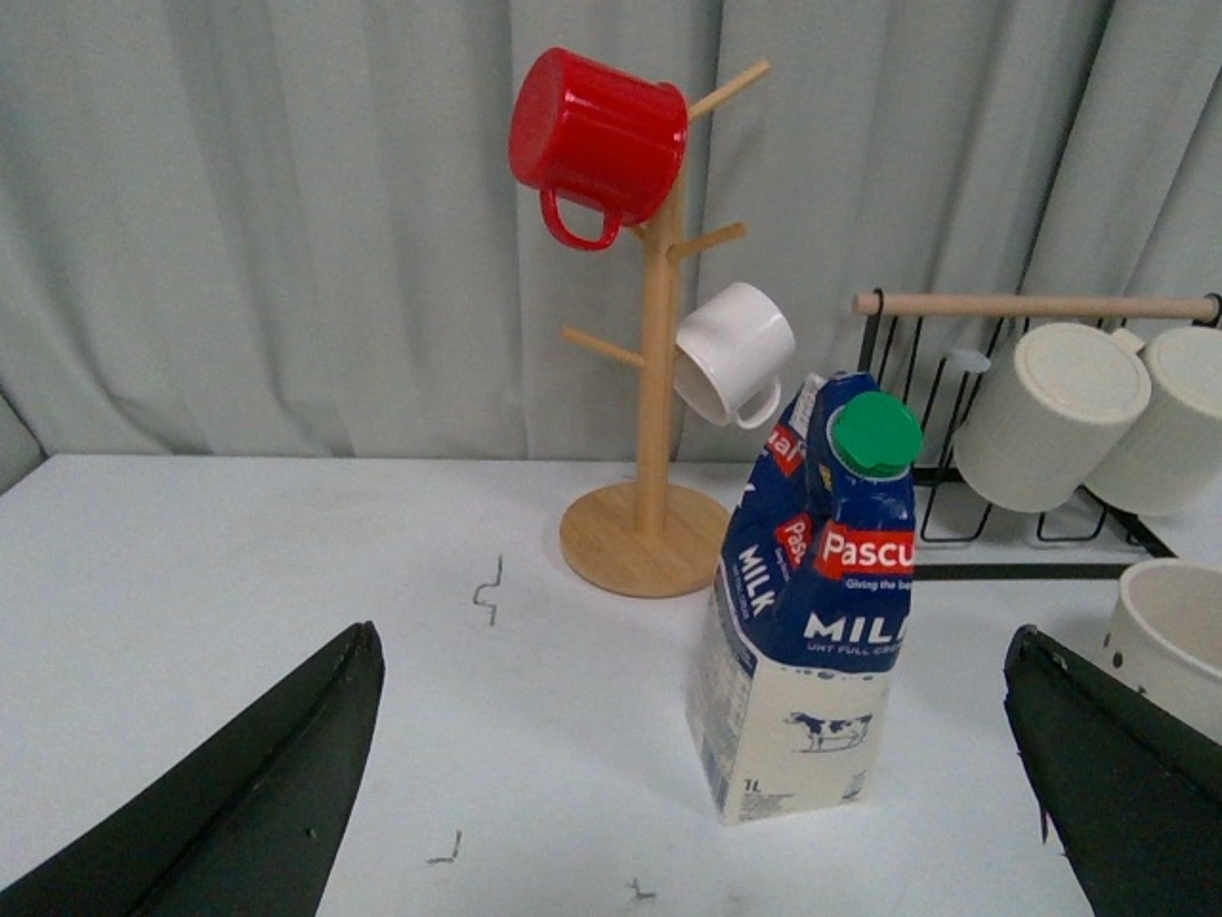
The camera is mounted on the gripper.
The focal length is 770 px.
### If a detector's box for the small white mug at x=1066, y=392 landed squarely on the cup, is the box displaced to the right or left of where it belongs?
left

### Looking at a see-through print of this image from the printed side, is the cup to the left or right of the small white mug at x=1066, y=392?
left

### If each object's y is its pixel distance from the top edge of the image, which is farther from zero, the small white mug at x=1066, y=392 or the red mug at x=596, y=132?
the small white mug

